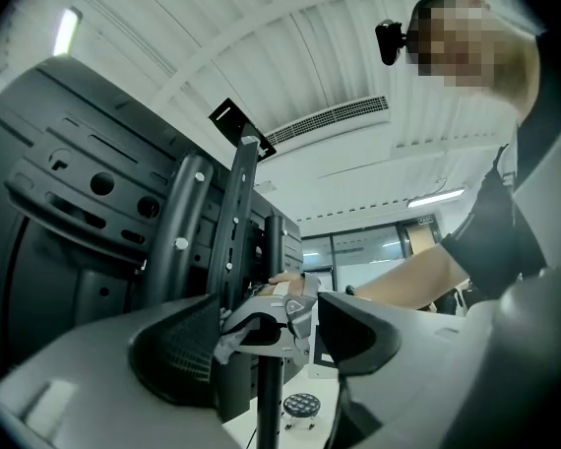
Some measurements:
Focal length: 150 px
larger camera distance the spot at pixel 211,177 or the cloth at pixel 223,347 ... the spot at pixel 211,177
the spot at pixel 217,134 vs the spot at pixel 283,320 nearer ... the spot at pixel 283,320
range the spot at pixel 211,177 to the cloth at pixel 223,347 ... 9 inches
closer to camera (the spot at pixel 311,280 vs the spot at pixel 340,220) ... the spot at pixel 311,280
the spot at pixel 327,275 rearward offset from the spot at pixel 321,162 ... 72 inches
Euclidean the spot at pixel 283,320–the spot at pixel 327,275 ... 143 inches
